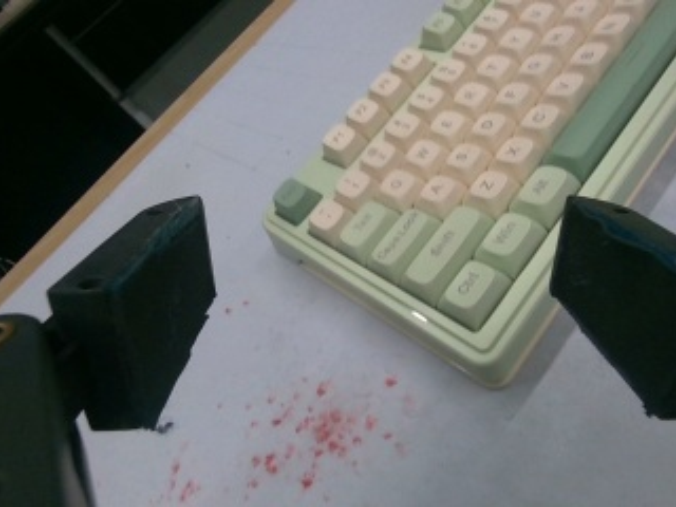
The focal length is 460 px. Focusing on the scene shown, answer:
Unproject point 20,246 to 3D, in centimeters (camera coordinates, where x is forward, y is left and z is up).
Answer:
(165.6, 112.3, 2.7)

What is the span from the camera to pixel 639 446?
0.437 feet

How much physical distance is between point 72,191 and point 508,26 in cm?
174.3

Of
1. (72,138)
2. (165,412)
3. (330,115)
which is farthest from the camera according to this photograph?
(72,138)

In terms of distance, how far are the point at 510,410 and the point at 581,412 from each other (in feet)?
0.075

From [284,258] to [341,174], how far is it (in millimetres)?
61

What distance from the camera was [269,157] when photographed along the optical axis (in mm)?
322

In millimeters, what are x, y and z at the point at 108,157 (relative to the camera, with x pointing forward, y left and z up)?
(1624, 798, 336)

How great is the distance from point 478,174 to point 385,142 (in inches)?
1.89

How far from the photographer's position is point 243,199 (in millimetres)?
309

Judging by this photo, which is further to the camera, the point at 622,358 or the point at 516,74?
the point at 516,74

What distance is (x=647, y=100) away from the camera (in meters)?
0.172

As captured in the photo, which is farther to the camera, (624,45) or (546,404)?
(624,45)

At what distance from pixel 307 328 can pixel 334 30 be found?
27.5 centimetres

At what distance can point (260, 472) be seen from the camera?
190 mm

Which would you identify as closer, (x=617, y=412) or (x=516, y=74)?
(x=617, y=412)

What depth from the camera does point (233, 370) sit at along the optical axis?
22.8 centimetres

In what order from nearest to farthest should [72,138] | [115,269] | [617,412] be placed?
[115,269], [617,412], [72,138]

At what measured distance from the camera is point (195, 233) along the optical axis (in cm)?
9.7

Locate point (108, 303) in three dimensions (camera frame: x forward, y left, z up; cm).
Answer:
(6.9, 3.4, -0.7)

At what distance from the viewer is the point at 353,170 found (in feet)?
0.698

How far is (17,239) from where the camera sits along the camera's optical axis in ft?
5.389

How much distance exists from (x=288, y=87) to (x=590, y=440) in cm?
31.7
